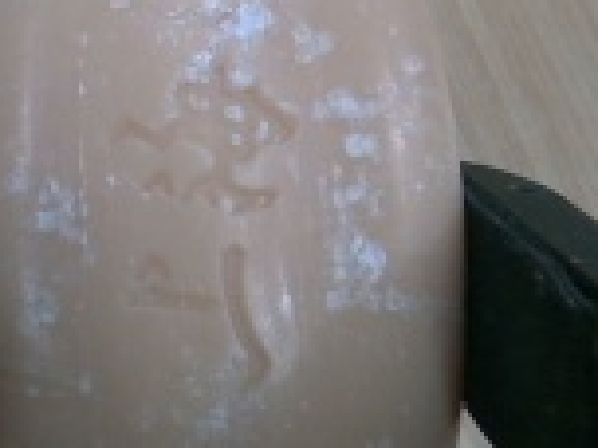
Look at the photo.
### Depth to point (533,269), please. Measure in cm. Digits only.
8.3

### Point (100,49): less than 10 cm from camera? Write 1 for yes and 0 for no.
1

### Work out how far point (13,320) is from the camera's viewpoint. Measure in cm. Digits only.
7.0

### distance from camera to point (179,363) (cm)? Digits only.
7.0

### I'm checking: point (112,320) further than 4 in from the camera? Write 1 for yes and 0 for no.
0

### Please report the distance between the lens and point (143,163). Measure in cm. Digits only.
7.1

